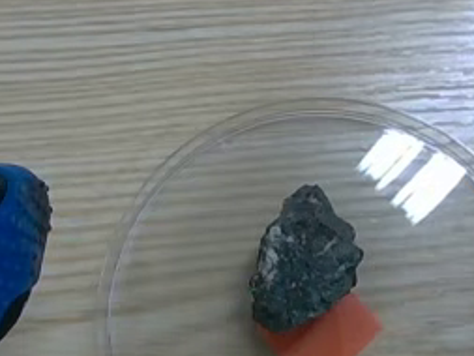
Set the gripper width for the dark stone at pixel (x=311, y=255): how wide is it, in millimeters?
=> 25 mm
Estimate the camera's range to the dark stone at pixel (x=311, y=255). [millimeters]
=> 148 mm
